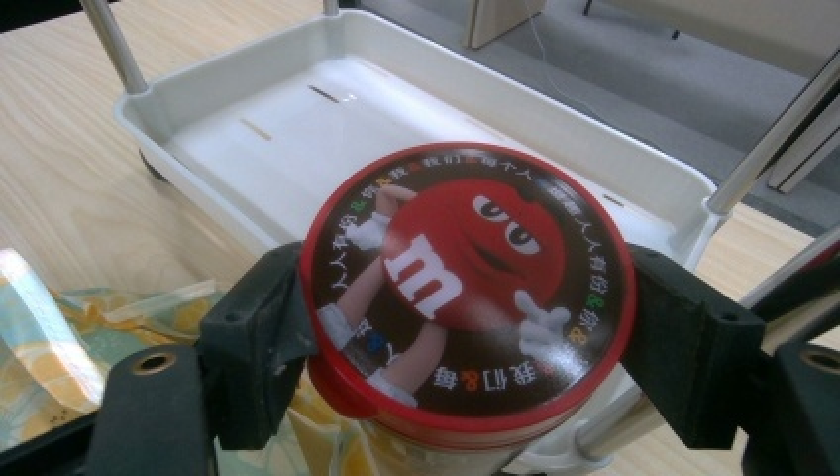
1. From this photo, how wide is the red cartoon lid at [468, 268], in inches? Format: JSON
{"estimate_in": 2.4}
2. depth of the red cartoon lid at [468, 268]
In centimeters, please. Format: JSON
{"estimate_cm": 8.1}
